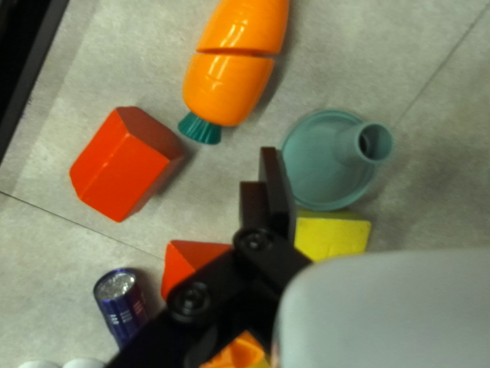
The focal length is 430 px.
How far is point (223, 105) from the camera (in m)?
0.18
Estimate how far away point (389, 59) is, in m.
0.21
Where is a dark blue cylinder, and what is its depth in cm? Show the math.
Position in the image: (118, 293)
Endpoints: (103, 315), (143, 297)
Span in the image = sqrt((143 - 103)^2 + (315 - 297)^2) = 44 px
Actual span: about 2.3 cm
Depth = focal length * actual span / span in the image = 430 * 2.3 / 44 = 22.5 cm
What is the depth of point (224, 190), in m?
0.24
